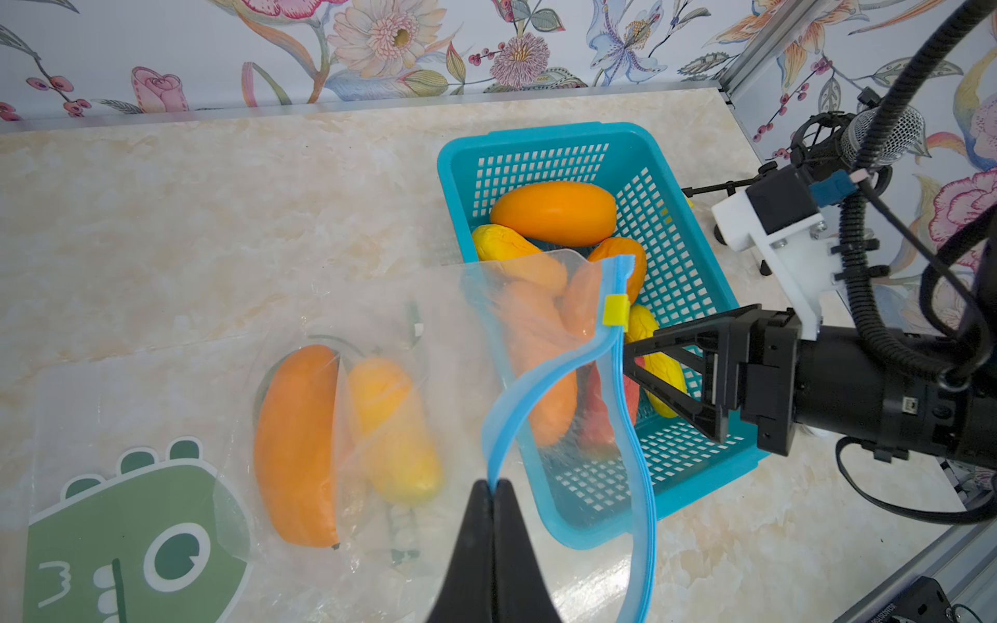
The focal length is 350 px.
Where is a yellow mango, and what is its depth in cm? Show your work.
Location: (500, 245)
Opposite edges: (510, 276), (529, 241)
Span in pixels = √((529 − 510)² + (276 − 241)²) = 40 px
Real span ≈ 4.3 cm
Depth = focal length × real span / span in pixels = 350 × 4.3 / 40 = 37.6 cm
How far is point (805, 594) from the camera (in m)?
0.38
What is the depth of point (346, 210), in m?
0.40
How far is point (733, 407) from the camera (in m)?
0.19
